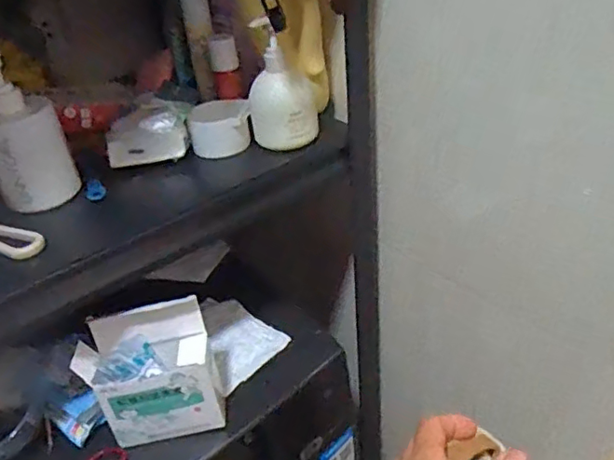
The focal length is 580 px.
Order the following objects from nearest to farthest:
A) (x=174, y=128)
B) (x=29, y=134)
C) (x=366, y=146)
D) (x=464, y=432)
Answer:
(x=464, y=432), (x=29, y=134), (x=174, y=128), (x=366, y=146)

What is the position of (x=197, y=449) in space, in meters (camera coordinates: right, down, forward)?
(-0.125, 0.249, 0.660)

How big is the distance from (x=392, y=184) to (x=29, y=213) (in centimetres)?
43.1

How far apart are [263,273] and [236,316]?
0.225ft

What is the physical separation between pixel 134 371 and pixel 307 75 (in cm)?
38.3

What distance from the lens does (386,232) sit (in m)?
0.799

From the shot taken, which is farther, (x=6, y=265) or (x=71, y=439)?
(x=71, y=439)

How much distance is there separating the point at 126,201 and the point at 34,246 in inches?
5.19

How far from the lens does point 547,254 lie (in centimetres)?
63.4

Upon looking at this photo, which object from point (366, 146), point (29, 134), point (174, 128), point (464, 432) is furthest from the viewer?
point (366, 146)

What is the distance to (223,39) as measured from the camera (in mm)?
680

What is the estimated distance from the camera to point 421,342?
81.1 cm

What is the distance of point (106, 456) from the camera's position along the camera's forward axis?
63.0cm

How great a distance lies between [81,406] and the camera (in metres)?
0.657

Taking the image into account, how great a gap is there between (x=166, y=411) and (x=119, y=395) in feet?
0.175

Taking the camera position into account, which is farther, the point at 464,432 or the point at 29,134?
the point at 29,134

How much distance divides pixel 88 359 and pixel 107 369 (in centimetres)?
2.2

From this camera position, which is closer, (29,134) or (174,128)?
(29,134)

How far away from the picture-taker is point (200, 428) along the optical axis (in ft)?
2.083

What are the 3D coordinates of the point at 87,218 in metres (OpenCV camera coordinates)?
(-0.241, -0.013, 0.633)

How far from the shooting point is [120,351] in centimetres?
62.7

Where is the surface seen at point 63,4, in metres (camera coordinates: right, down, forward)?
(-0.375, -0.348, 0.884)

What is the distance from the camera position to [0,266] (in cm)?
56.9
